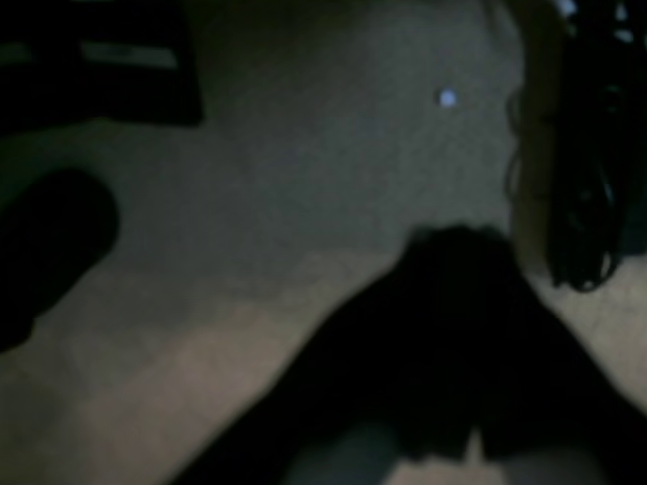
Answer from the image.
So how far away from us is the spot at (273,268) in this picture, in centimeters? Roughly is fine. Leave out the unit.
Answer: 69
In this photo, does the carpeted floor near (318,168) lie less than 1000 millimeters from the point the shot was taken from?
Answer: yes
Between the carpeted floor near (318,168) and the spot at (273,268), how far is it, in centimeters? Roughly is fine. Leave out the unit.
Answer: 14
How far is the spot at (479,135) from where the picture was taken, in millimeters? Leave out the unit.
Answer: 545
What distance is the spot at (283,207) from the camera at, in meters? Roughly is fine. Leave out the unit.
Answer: 0.64
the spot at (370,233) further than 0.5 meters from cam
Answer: yes
